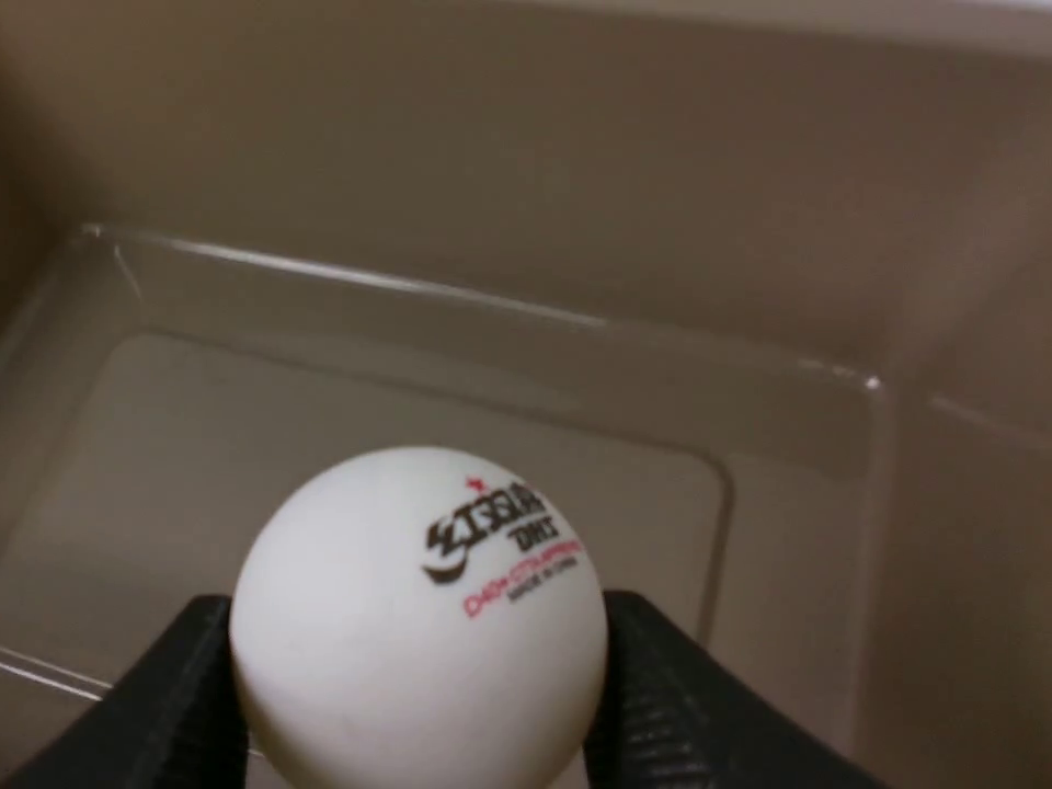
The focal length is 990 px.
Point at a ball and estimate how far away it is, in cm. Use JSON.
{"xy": [420, 620], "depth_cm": 9.1}
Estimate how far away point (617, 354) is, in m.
0.27
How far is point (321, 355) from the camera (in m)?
0.29
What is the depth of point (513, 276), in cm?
27.7
